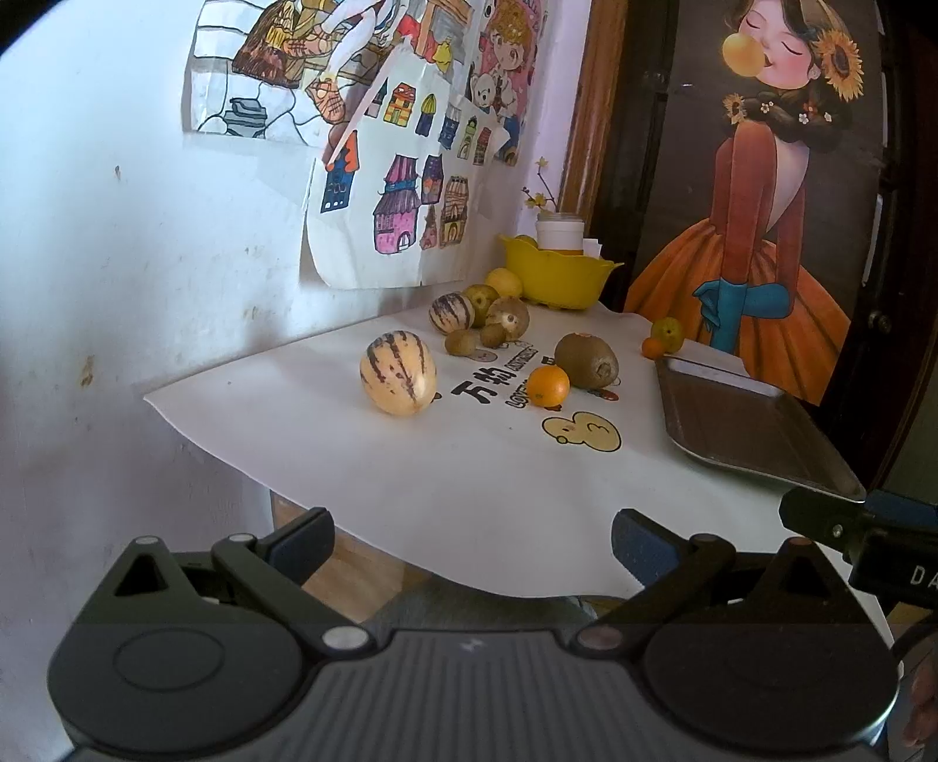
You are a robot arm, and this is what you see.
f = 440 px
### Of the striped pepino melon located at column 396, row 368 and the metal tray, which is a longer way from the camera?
the metal tray

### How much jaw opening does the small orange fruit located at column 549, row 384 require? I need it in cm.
3.4 centimeters

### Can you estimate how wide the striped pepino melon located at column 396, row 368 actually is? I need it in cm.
4.7 centimeters

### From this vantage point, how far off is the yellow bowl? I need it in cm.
66.8 centimeters

